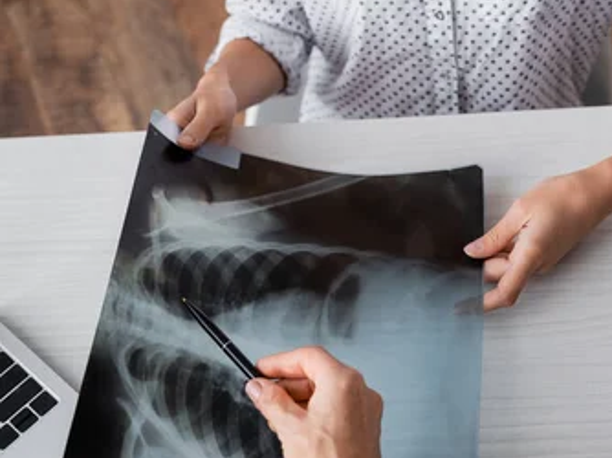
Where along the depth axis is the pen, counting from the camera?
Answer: 46.1 inches
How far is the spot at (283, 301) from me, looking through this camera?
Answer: 47.0 inches
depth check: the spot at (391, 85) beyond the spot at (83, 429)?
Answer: Yep
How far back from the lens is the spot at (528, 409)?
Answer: 45.5 inches
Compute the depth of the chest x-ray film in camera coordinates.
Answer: 47.0 inches
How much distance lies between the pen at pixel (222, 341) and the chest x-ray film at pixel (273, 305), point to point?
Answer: 2.0 inches
